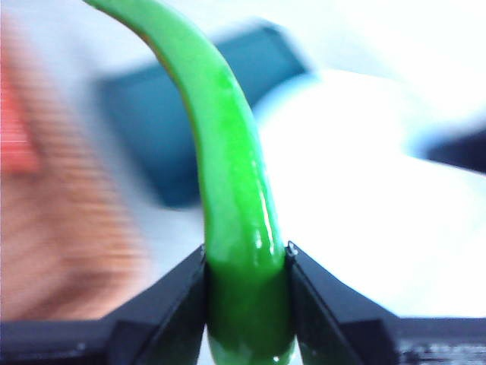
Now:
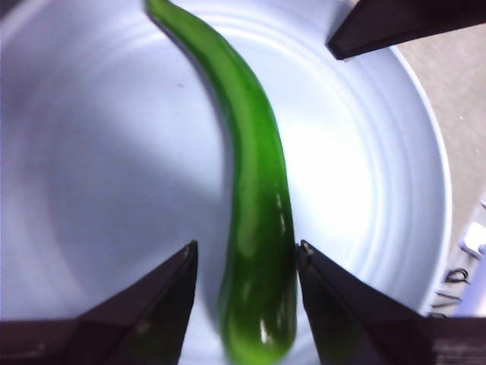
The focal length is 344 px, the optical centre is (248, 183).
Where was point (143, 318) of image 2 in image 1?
on the gripper
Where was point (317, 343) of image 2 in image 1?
on the gripper
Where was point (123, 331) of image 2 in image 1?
on the gripper
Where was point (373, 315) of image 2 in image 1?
on the gripper
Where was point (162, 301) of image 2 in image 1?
on the gripper
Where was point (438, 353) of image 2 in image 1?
on the gripper
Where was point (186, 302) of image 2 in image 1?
on the gripper
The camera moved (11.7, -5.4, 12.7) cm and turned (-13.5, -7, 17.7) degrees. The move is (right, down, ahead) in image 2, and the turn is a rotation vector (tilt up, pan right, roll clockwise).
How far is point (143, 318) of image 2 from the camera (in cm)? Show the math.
Same point in image 1: it moves with the camera, so can't triangulate
Depth ≈ 8.1 cm
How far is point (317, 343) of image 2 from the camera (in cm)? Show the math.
Same point in image 1: it moves with the camera, so can't triangulate
Depth ≈ 11.1 cm
